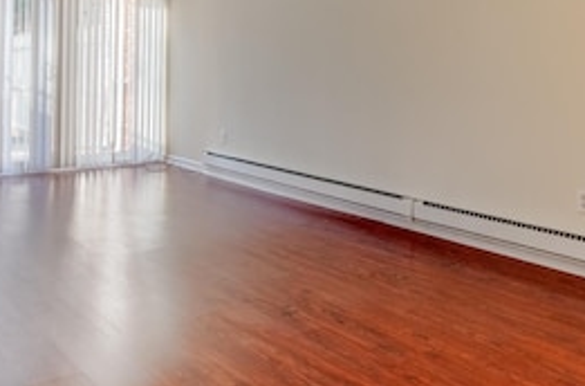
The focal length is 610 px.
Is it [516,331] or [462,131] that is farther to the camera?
[462,131]

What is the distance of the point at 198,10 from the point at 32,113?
6.53ft

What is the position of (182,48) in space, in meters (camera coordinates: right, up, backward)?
(-1.20, 1.58, -6.33)

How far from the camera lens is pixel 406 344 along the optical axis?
273 centimetres

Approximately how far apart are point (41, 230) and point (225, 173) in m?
2.30

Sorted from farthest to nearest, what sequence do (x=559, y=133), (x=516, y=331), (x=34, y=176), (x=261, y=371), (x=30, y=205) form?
(x=34, y=176) > (x=30, y=205) > (x=559, y=133) > (x=516, y=331) > (x=261, y=371)

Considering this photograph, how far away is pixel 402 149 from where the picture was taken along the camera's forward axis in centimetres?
446

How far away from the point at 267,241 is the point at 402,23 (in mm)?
1789

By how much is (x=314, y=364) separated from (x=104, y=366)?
2.63 ft

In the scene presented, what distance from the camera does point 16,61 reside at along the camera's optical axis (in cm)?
542

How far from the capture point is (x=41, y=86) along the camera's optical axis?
5.64 meters

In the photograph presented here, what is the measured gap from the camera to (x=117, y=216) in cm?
439

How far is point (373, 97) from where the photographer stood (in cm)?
457

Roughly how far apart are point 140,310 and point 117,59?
3.99 m

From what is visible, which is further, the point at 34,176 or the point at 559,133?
the point at 34,176

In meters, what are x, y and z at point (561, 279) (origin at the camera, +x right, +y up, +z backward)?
(1.42, -0.43, -3.67)

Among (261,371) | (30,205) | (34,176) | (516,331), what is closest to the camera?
(261,371)

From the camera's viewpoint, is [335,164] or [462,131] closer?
[462,131]

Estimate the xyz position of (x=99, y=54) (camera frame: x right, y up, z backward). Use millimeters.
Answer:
(-2019, 1437, -5968)

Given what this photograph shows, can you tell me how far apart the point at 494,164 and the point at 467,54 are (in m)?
0.71

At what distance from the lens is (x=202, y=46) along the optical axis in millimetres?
6056

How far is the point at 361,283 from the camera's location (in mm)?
3402

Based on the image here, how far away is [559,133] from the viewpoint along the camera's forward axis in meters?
3.70
